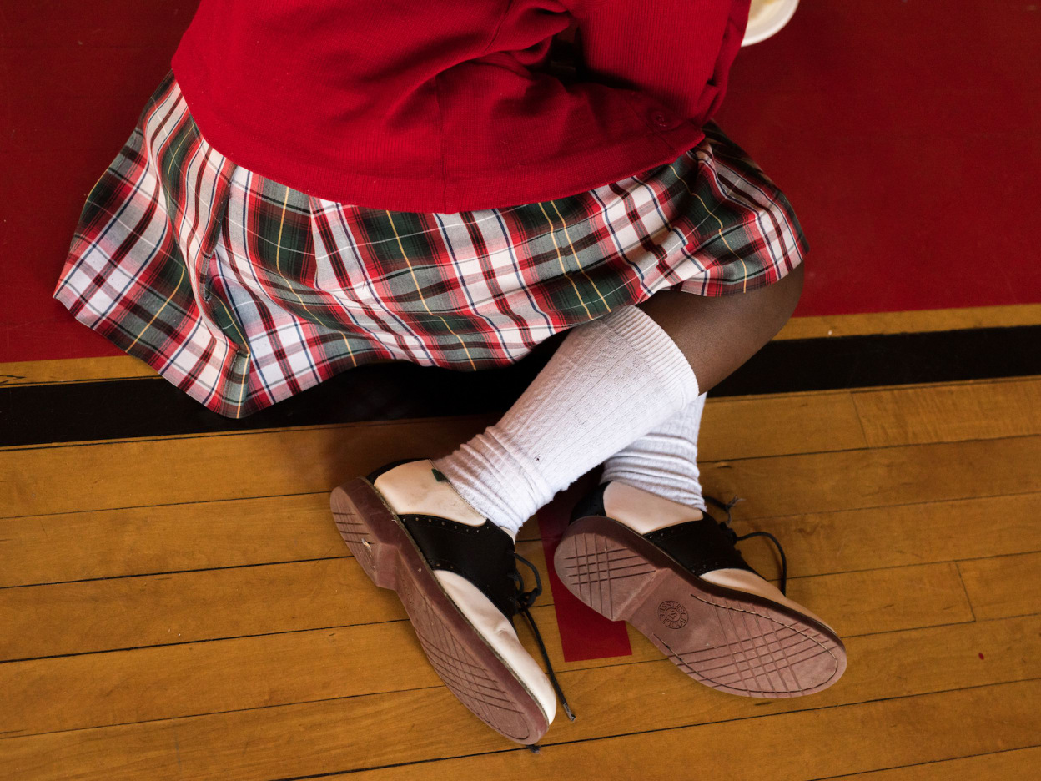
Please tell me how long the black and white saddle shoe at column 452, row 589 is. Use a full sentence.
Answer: From one end to the other, the black and white saddle shoe at column 452, row 589 is roughly 21.8 cm.
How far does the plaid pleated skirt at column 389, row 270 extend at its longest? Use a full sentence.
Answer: The actual length of the plaid pleated skirt at column 389, row 270 is close to 50.5 cm.
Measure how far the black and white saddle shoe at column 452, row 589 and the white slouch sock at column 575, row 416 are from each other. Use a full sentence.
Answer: Going straight from the black and white saddle shoe at column 452, row 589 to the white slouch sock at column 575, row 416 covers 14.6 cm.
